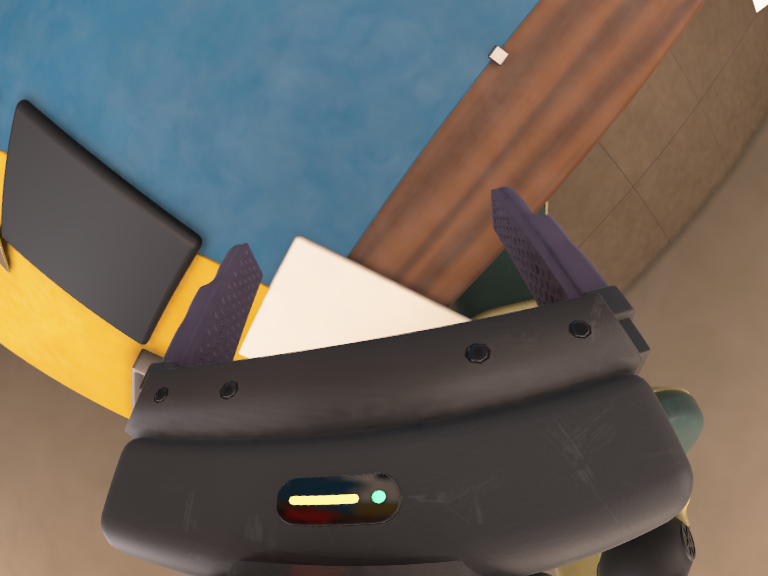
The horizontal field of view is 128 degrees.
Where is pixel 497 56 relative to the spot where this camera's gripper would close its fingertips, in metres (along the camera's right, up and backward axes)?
(0.104, 0.174, -0.087)

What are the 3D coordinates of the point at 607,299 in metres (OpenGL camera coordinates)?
(0.057, -0.003, -0.075)

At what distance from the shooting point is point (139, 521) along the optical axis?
0.041m

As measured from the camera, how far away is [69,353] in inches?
18.15

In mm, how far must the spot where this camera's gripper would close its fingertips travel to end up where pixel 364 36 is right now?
198

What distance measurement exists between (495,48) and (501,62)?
14 millimetres

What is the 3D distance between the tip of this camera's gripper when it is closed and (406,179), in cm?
18.8

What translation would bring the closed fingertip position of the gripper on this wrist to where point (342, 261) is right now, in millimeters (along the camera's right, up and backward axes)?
(-37, 4, -213)

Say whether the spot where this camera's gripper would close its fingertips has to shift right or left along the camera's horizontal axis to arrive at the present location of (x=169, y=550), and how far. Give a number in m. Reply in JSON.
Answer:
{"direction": "left", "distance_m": 0.029}

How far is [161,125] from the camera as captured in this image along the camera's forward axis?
0.849 feet

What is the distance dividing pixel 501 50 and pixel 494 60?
1.2cm

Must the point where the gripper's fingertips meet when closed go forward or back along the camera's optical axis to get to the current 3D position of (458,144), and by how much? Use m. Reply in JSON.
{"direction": "forward", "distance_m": 0.147}

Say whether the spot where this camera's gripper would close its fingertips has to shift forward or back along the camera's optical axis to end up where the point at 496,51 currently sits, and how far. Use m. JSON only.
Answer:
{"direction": "forward", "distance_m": 0.084}

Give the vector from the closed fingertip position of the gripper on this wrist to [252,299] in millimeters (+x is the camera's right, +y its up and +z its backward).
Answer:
(-52, -30, 5)

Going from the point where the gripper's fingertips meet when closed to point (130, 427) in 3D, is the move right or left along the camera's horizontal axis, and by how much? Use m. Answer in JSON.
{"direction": "left", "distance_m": 0.052}

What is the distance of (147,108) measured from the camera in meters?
0.246

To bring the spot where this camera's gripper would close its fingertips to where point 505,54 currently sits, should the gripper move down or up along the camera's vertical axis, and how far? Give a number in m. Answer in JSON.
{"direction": "up", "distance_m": 0.176}

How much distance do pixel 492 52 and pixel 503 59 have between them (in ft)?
0.038

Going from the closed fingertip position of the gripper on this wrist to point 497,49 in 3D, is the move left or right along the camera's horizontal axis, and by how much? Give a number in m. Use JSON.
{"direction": "right", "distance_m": 0.103}

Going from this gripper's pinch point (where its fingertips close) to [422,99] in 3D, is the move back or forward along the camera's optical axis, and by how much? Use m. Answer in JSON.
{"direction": "forward", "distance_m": 0.116}
